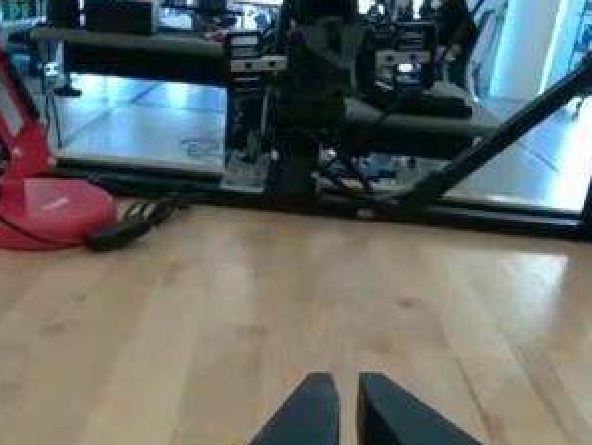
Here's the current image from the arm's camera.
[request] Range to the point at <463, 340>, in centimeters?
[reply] Roughly 50.1 cm from the viewpoint.
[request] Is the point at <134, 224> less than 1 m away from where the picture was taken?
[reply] Yep
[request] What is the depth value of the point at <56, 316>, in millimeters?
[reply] Close to 466 mm.
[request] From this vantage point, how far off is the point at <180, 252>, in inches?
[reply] Its depth is about 23.8 in.
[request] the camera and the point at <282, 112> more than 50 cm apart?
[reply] Yep
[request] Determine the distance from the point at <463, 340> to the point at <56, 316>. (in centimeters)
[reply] Somewhere around 30.9 cm.
